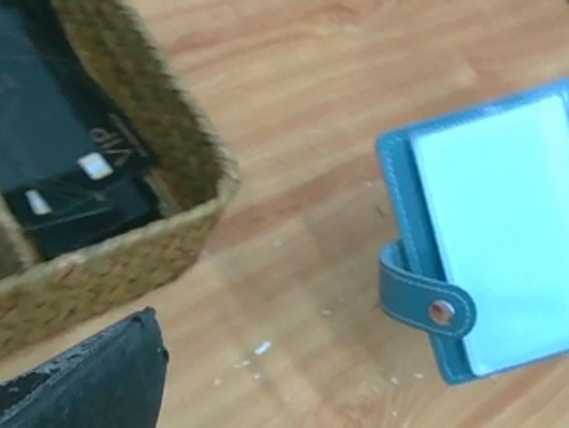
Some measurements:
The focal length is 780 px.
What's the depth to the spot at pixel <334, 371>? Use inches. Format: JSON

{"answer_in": 13.9}

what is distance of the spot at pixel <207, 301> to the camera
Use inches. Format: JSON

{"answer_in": 13.7}

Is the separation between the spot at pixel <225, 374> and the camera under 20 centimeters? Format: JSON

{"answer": false}

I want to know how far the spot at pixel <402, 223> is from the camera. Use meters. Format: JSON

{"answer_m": 0.288}

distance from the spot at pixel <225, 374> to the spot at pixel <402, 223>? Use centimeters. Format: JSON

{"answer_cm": 10.4}

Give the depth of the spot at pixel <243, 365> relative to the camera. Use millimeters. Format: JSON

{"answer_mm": 338}

